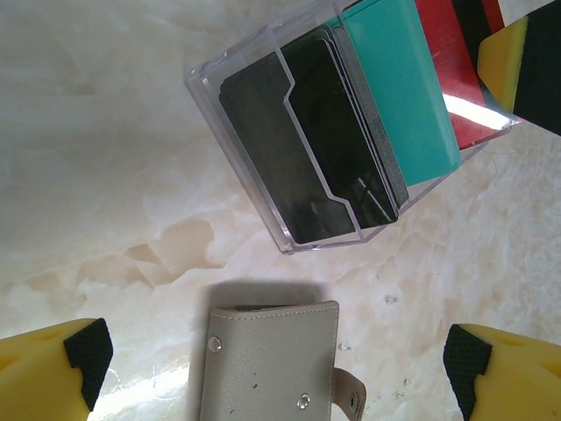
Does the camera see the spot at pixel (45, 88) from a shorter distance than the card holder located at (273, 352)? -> yep
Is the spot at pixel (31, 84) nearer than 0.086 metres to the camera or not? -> nope
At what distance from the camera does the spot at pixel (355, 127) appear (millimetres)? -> 144 millimetres from the camera.
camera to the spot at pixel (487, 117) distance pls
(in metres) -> 0.170 metres, roughly.
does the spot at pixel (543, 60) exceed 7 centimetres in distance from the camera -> yep
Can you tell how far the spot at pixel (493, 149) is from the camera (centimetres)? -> Looks like 33.2 centimetres.
